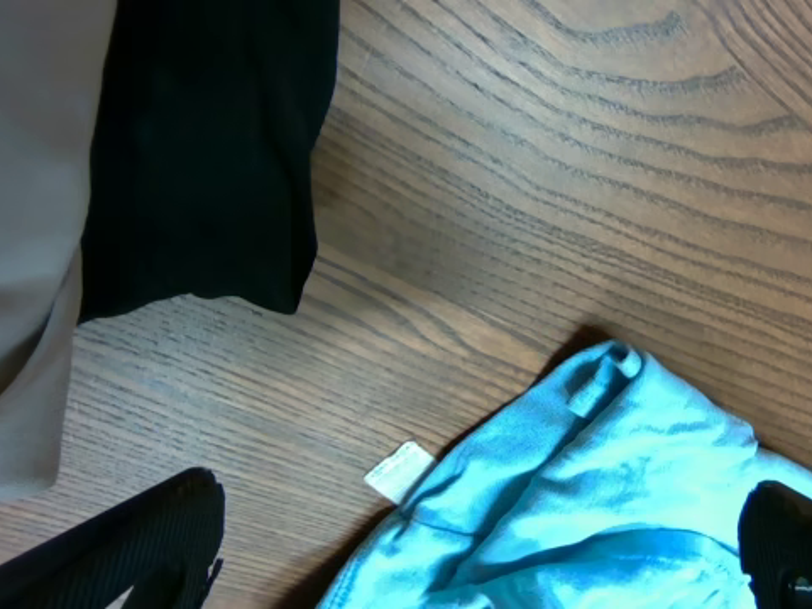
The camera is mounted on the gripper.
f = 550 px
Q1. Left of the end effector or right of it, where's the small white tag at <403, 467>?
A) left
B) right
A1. A

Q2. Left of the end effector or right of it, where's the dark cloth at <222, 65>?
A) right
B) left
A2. B

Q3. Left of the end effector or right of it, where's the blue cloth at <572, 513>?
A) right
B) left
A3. A

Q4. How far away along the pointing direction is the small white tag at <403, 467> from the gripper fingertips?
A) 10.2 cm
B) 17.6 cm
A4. A

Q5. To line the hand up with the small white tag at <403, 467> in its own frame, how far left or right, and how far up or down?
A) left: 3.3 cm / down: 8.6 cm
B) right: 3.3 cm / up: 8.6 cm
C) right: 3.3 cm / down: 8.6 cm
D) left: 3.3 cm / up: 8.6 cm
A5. A

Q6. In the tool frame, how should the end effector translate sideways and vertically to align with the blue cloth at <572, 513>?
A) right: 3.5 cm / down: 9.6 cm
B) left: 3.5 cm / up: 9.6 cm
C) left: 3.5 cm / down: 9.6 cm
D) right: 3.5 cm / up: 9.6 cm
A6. A

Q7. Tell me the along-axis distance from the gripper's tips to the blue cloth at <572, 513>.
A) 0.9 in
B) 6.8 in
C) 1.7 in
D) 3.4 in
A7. D

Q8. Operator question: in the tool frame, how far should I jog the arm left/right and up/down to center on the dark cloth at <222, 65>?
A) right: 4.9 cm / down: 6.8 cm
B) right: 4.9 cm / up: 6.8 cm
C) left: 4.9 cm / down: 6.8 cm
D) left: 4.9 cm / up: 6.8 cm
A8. D

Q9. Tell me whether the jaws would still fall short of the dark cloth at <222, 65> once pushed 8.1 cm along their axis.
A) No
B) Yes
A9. A

